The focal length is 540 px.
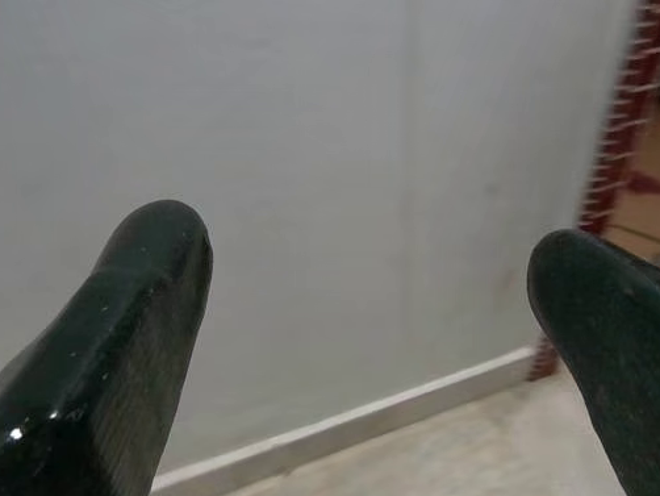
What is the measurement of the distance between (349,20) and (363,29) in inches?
0.75

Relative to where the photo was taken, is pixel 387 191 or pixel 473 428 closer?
pixel 387 191

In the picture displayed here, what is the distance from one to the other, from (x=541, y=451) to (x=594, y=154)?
0.50 meters

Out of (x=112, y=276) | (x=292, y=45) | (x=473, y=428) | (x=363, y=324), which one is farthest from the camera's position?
(x=473, y=428)

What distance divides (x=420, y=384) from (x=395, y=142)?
464 mm

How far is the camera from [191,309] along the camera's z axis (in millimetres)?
90

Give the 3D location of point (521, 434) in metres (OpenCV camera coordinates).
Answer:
(0.329, 0.321, 0.915)

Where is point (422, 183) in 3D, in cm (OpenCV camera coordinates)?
(11.9, -8.3, 67.6)

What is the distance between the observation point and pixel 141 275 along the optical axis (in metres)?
0.07

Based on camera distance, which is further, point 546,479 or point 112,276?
point 546,479

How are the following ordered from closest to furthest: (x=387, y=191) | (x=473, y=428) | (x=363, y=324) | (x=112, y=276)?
(x=112, y=276), (x=387, y=191), (x=363, y=324), (x=473, y=428)

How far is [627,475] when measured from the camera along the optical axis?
7.7 cm

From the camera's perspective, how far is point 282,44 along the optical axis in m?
0.50

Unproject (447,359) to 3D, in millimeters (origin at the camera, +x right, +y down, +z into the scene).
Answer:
(197, 187, 892)

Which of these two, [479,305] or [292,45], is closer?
[292,45]

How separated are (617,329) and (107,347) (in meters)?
0.07

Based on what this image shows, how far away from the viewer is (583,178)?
76.6cm

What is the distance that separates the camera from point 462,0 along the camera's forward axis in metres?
0.54

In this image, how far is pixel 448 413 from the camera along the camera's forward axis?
0.95m

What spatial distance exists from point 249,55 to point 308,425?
1.955ft

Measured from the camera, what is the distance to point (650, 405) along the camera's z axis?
0.07 meters

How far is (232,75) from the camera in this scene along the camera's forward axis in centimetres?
49.9

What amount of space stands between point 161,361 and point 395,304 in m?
0.71
